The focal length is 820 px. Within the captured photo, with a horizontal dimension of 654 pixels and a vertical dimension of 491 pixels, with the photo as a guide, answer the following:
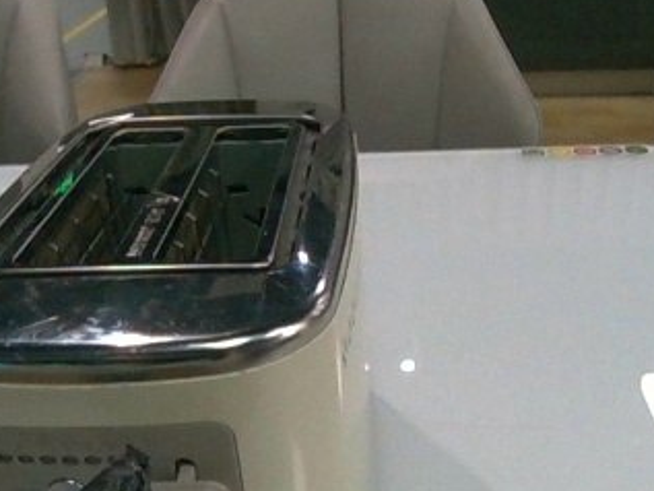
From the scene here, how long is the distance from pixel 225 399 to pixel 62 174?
17.2 cm

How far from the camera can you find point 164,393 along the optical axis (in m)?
0.256

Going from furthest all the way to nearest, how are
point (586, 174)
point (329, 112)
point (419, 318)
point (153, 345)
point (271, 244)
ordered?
point (586, 174) → point (419, 318) → point (329, 112) → point (271, 244) → point (153, 345)

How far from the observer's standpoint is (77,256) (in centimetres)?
34.8

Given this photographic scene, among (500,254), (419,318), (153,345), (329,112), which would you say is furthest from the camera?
(500,254)

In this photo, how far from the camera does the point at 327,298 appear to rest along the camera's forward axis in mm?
283

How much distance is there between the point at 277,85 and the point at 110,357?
0.837 metres

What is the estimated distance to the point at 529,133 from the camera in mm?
961

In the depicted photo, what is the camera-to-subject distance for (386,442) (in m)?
0.489

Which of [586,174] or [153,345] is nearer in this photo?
[153,345]

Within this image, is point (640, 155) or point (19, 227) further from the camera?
point (640, 155)

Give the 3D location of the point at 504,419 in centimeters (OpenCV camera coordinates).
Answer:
(11.1, 10.9, 50.2)

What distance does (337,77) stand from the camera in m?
1.072

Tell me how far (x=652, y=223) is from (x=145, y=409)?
0.583 meters

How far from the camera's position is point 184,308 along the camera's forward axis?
27.0 cm

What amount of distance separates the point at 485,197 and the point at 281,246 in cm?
51.0

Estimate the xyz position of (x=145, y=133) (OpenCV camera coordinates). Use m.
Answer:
(-0.093, -0.058, 0.436)

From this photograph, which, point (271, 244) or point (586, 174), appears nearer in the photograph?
point (271, 244)

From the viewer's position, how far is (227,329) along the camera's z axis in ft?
0.855

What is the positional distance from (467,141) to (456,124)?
0.090ft

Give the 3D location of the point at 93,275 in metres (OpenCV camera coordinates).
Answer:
(-0.080, 0.011, 0.290)

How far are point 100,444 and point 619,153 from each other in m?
0.726

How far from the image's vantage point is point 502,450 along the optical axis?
478 millimetres
